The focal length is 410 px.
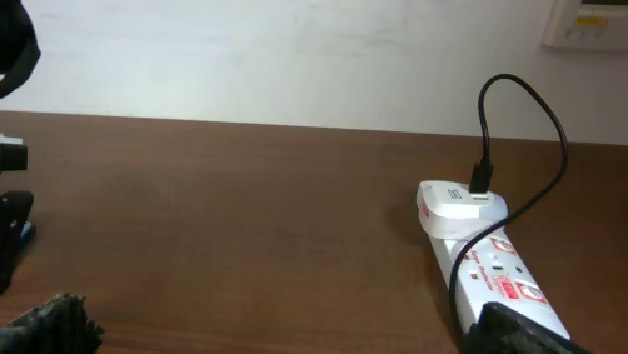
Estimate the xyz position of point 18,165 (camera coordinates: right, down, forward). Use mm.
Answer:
(-257, -10, 332)

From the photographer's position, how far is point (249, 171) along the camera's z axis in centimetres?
49.6

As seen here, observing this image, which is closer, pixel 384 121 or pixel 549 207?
pixel 549 207

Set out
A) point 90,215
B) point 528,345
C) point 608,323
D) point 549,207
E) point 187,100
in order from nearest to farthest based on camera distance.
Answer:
point 528,345
point 608,323
point 90,215
point 549,207
point 187,100

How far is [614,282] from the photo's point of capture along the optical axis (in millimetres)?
379

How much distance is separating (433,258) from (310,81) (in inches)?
12.63

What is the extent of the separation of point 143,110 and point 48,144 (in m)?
0.144

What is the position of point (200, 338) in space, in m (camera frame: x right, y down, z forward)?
(-0.081, 0.115, 0.285)

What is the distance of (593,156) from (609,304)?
1.091 ft

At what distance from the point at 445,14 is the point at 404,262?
35.8 cm

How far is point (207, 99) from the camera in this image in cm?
60.3

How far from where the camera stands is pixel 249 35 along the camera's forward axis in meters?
0.559

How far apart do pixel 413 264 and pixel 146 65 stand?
0.458 meters

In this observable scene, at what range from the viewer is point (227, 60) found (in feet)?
1.887

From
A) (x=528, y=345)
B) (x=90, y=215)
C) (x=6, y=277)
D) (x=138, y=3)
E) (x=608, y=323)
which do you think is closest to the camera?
(x=528, y=345)

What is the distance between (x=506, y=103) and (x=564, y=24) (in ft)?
0.402

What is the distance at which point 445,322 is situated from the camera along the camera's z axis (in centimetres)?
32.0

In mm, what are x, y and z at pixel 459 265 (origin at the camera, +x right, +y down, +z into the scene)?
(117, 72, 338)

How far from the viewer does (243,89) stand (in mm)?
597

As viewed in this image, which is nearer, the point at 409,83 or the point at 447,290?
the point at 447,290

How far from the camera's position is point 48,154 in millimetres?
494

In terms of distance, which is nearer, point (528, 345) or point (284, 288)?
point (528, 345)

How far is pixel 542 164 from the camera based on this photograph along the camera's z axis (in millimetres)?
575
